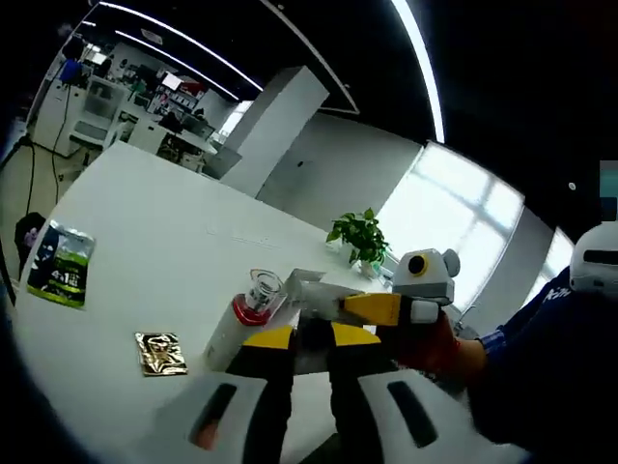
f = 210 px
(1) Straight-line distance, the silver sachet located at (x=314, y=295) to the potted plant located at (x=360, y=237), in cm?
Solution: 109.0 cm.
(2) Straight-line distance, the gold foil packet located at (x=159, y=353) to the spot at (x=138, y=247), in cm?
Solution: 22.1 cm.
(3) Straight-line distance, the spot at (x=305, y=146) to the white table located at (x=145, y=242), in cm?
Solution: 381.8 cm.
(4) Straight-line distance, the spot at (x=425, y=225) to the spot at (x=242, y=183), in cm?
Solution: 270.6 cm.
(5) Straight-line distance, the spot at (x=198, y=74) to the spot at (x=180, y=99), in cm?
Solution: 77.6 cm.
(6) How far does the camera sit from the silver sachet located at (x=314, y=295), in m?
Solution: 0.132 m.
